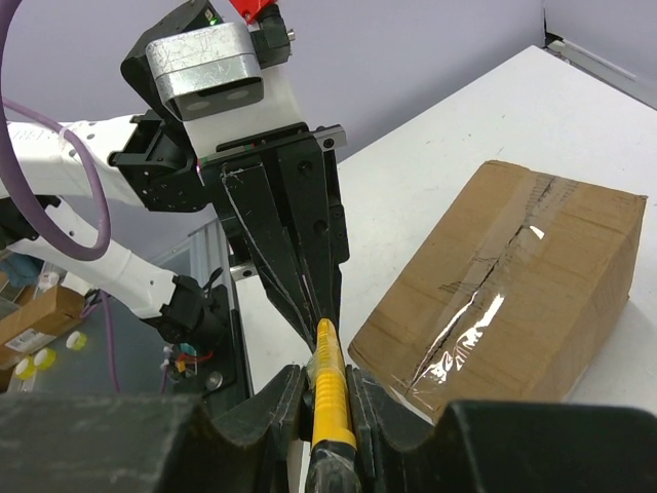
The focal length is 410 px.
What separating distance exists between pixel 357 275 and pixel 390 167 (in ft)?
0.73

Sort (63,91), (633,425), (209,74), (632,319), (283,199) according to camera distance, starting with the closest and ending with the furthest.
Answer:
(633,425) < (209,74) < (283,199) < (632,319) < (63,91)

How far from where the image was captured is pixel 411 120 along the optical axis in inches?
30.43

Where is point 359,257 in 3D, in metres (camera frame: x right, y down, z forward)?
(0.053, 0.020, 0.651)

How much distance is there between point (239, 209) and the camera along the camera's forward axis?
198 millimetres

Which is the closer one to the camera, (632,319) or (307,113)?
(632,319)

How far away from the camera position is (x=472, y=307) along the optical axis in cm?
33.1

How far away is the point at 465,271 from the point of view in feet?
1.16

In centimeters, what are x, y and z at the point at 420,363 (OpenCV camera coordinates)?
(7.6, 9.5, 32.5)

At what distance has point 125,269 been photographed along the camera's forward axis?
514 millimetres

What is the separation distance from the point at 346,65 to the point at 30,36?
46.7 centimetres

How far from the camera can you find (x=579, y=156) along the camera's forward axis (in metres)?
0.56

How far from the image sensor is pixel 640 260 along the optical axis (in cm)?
45.3

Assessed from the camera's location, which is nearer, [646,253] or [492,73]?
[646,253]

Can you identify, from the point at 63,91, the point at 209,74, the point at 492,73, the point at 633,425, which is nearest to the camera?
the point at 633,425

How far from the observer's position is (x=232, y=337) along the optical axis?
25.51 inches

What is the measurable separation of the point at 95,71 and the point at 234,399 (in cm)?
52.6

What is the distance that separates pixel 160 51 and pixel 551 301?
0.30 metres

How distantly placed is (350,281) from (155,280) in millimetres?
283

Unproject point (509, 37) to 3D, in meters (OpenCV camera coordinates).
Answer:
(0.345, -0.391, 0.753)

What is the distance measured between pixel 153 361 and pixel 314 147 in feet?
2.10

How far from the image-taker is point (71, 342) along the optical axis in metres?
0.80

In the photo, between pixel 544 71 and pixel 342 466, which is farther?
pixel 544 71
